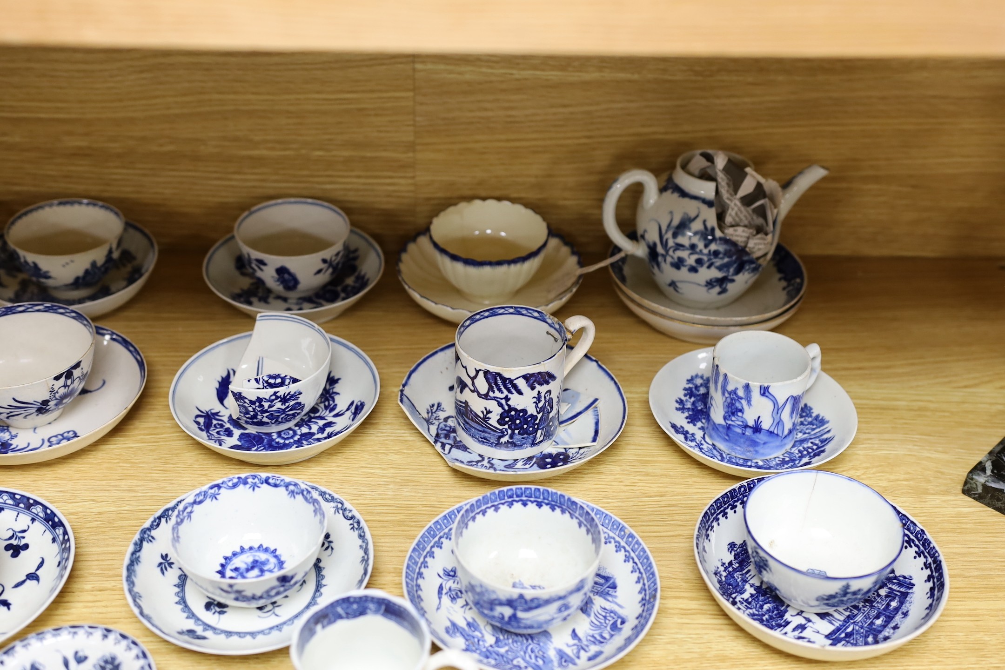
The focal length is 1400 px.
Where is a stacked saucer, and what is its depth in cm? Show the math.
Position in the image: (713, 320)
Edges: (621, 300), (802, 298)
Size in pixels = √((802 - 621)² + (300 - 298)²) = 181 px
True size ≈ 12.5 cm
Distance = focal length × true size / size in pixels = 1400 × 12.5 / 181 = 96.7 cm
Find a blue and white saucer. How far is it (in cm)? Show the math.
Position in the image: (239, 623)
Edges: (130, 605), (372, 563)
Size in pixels = √((372 - 130)² + (605 - 563)²) = 246 px
True size ≈ 13.4 cm
Distance = focal length × true size / size in pixels = 1400 × 13.4 / 246 = 76.3 cm
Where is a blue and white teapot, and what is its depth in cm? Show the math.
Position in the image: (699, 231)
Edges: (612, 239), (827, 173)
Size in pixels = √((827 - 612)² + (239 - 173)²) = 225 px
True size ≈ 14.9 cm
Distance = focal length × true size / size in pixels = 1400 × 14.9 / 225 = 92.7 cm
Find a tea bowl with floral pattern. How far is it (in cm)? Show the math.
Position in the image: (249, 538)
Edges: (175, 553), (325, 521)
Size in pixels = √((325 - 175)² + (553 - 521)²) = 153 px
True size ≈ 8.7 cm
Distance = focal length × true size / size in pixels = 1400 × 8.7 / 153 = 79.6 cm
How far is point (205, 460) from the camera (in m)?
0.856
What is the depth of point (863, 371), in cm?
93.8
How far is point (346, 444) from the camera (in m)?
0.873
